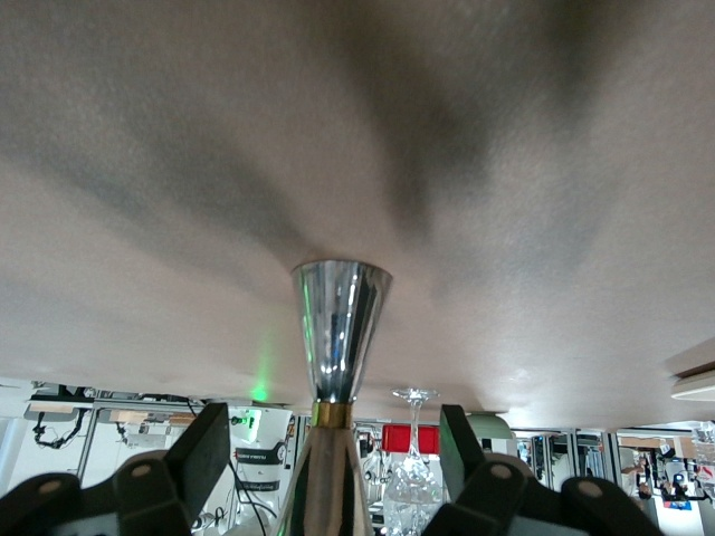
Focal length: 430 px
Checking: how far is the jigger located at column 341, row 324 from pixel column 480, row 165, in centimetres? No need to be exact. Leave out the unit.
8
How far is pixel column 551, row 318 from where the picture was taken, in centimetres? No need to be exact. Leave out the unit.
21
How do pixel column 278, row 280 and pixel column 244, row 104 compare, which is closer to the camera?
pixel column 244, row 104
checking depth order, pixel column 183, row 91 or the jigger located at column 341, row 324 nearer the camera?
pixel column 183, row 91
